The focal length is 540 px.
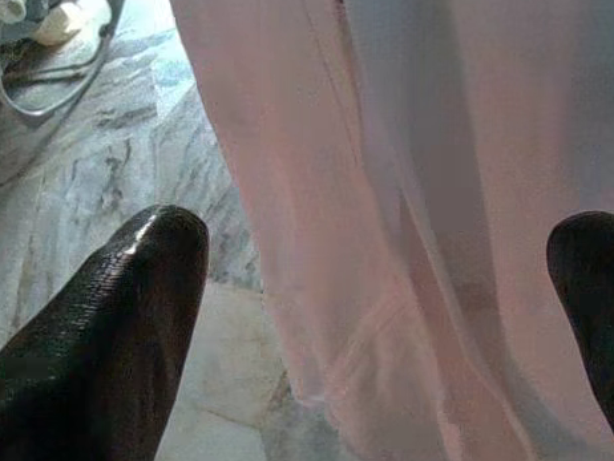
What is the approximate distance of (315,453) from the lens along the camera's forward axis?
2.470ft

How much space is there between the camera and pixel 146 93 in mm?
1365

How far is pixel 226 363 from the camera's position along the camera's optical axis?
0.87m

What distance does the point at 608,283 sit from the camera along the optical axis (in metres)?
0.08

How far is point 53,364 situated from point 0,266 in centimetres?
124.1

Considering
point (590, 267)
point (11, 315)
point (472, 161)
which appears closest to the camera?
point (590, 267)

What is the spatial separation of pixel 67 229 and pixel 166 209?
115.6 centimetres

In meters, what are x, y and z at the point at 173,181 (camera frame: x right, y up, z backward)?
(-0.276, 0.103, -1.140)

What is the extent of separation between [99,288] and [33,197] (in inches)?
51.95

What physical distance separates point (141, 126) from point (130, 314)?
51.05 inches

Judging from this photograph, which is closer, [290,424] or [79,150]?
[290,424]

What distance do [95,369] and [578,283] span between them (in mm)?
73

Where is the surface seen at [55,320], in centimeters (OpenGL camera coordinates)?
(-2.9, -1.0, -6.4)

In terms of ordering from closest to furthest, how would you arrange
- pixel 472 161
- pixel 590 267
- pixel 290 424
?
pixel 590 267
pixel 472 161
pixel 290 424

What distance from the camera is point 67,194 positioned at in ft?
4.00

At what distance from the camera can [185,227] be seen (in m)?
0.09

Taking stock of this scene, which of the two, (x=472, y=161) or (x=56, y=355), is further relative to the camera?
(x=472, y=161)

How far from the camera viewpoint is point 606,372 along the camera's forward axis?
0.260 ft

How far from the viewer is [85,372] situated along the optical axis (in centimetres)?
6.0

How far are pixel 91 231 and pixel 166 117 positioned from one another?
0.33 meters

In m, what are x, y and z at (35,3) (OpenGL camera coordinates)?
(-0.689, 0.578, -1.393)

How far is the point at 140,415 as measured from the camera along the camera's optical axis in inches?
2.82

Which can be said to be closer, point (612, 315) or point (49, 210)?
point (612, 315)
